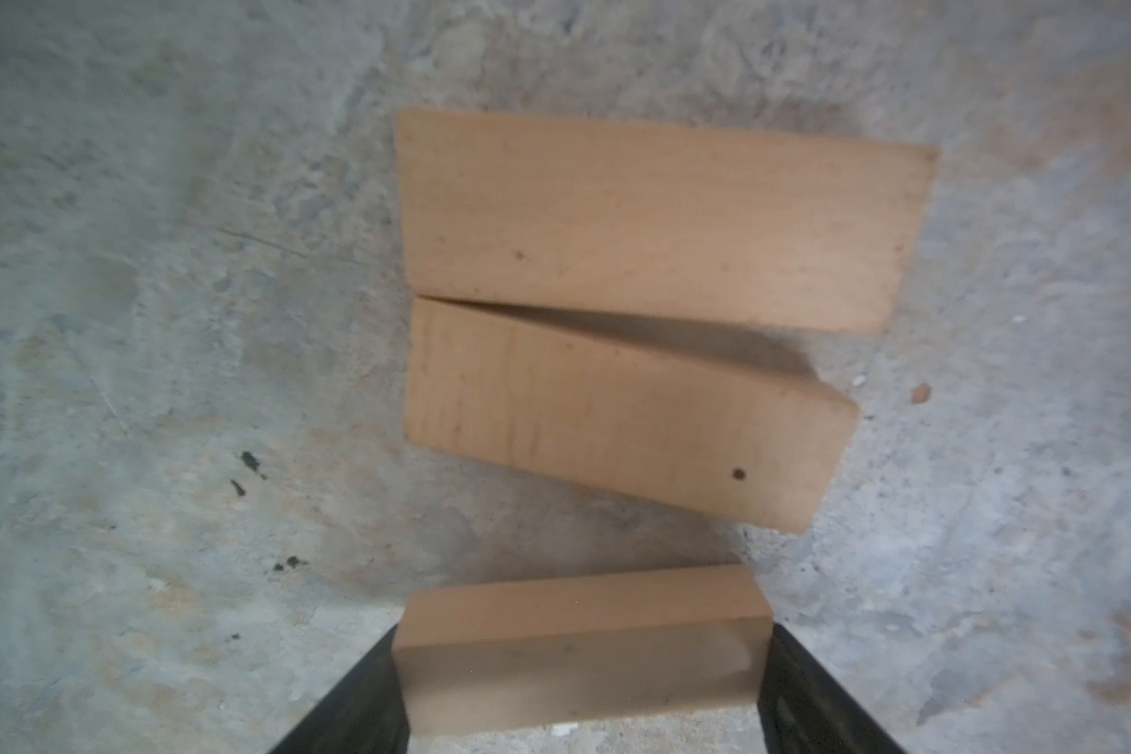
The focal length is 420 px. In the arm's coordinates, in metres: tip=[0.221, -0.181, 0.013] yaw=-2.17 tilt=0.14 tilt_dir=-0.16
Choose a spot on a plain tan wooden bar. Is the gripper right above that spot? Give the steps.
Plain tan wooden bar: at (557, 650)
Spot straight below the gripper: (575, 646)
Error right in the image ≈ -0.003 m
Error up in the image ≈ 0.009 m
Image right, in the arm's axes = (cos(yaw), sin(yaw)) = (cos(-2.17), sin(-2.17)) = (-0.564, -0.826)
Image up, in the arm's axes = (-sin(yaw), cos(yaw)) = (0.826, -0.564)
Move = error right × image right + error up × image up = -0.003 × (-0.564, -0.826) + 0.009 × (0.826, -0.564) = (0.009, -0.003) m
Target = tip + move = (0.221, -0.181) + (0.009, -0.003) = (0.230, -0.184) m
Distance to move = √(0.009² + (-0.003)²) = 0.009 m
Lined up (within 0.02 m)? 0.009 < 0.02, so yes
